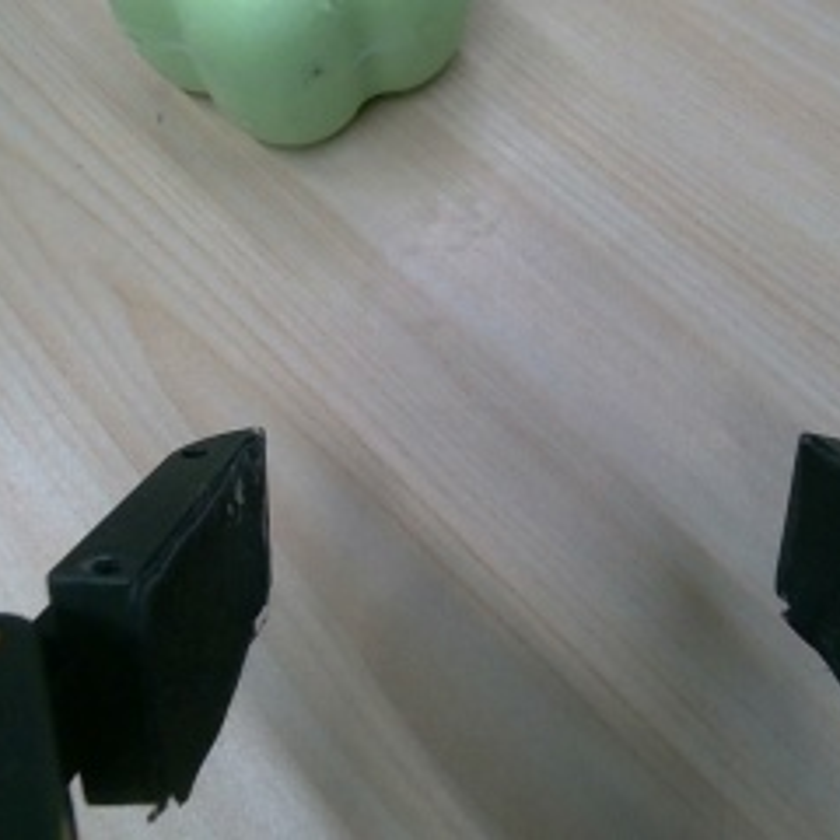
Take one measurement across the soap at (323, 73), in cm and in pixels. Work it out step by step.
True span ≈ 5.4 cm
Opposite edges: (159, 73), (442, 73)
Span in pixels = 442 - 159 = 283 px
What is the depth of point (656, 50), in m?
0.15
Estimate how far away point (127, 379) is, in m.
0.14
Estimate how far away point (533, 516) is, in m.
0.13
